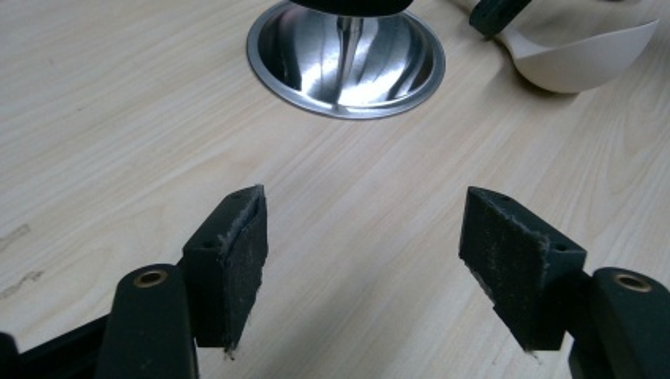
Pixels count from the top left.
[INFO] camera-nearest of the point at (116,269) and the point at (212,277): point at (212,277)
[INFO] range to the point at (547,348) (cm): 7.2
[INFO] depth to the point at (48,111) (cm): 20.6
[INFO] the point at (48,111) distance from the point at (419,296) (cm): 24.0
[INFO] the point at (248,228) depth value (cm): 8.3
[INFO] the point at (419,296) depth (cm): 16.8
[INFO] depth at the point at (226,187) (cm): 19.0
